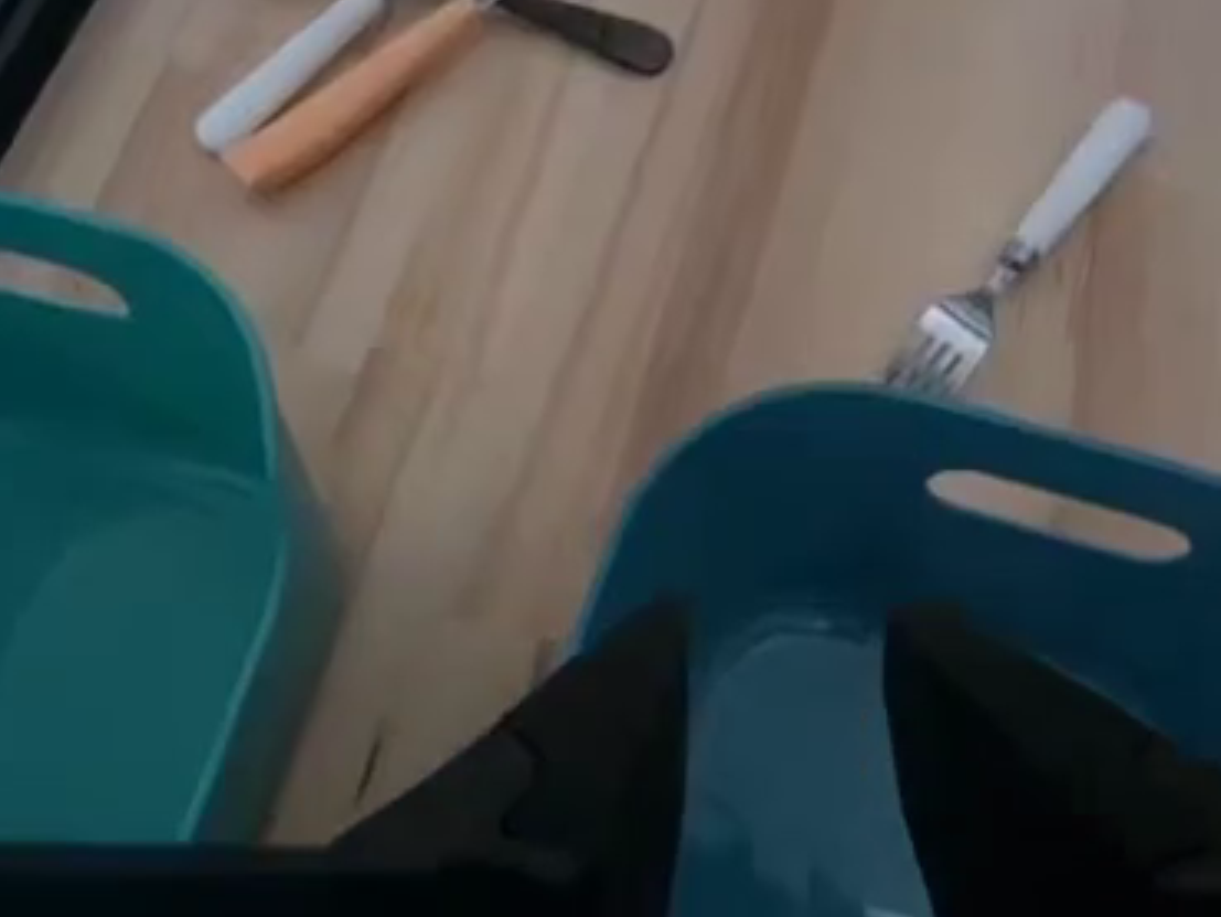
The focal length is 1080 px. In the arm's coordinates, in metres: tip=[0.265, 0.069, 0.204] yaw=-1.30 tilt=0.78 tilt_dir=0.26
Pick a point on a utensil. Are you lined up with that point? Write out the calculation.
Utensil: at (948, 345)
Going straight down, the gripper lands at: (746, 854)
Error right in the picture ≈ 0.072 m
Error up in the picture ≈ 0.162 m
Picture right, in the arm's axes = (cos(yaw), sin(yaw)) = (cos(-1.30), sin(-1.30)) = (0.267, -0.964)
Picture up, in the arm's axes = (-sin(yaw), cos(yaw)) = (0.964, 0.267)
Move = error right · picture right + error up · picture up = 0.072 · (0.267, -0.964) + 0.162 · (0.964, 0.267) = (0.175, -0.026) m
Target = tip + move = (0.265, 0.069) + (0.175, -0.026) = (0.440, 0.043) m
Distance to move = √(0.175² + (-0.026)²) = 0.177 m
Lined up (within 0.02 m)? 0.177 ≥ 0.02, so no
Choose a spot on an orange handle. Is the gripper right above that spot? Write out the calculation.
Orange handle: at (299, 140)
Going straight down, the gripper lands at: (746, 854)
Error right in the picture ≈ -0.156 m
Error up in the picture ≈ 0.238 m
Picture right, in the arm's axes = (cos(yaw), sin(yaw)) = (cos(-1.30), sin(-1.30)) = (0.267, -0.964)
Picture up, in the arm's axes = (-sin(yaw), cos(yaw)) = (0.964, 0.267)
Move = error right · picture right + error up · picture up = -0.156 · (0.267, -0.964) + 0.238 · (0.964, 0.267) = (0.188, 0.214) m
Target = tip + move = (0.265, 0.069) + (0.188, 0.214) = (0.453, 0.283) m
Distance to move = √(0.188² + 0.214²) = 0.285 m
Lined up (within 0.02 m)? 0.285 ≥ 0.02, so no
